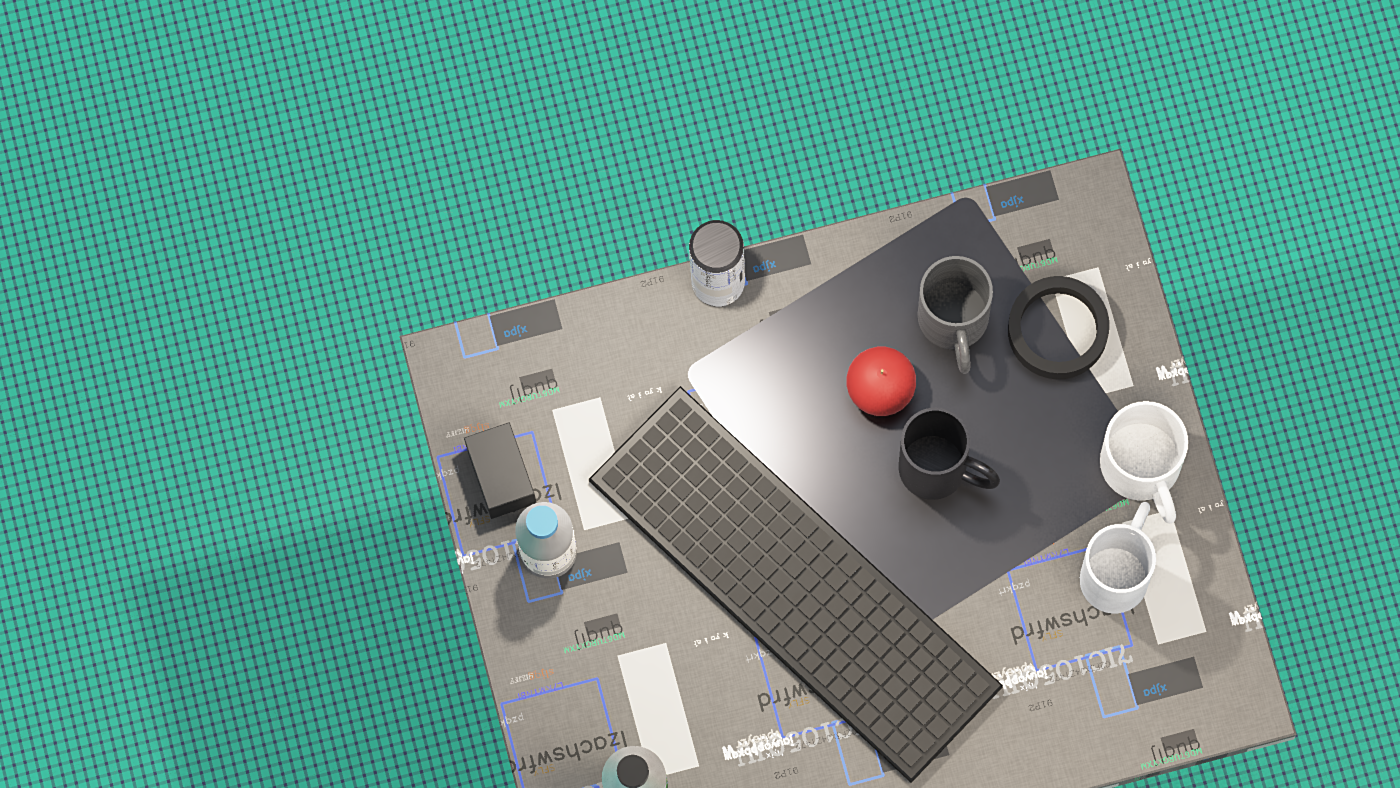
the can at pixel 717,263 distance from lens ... 4.7 m
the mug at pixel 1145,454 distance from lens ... 4.7 m
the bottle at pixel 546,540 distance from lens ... 4.6 m
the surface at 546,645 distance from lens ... 4.7 m
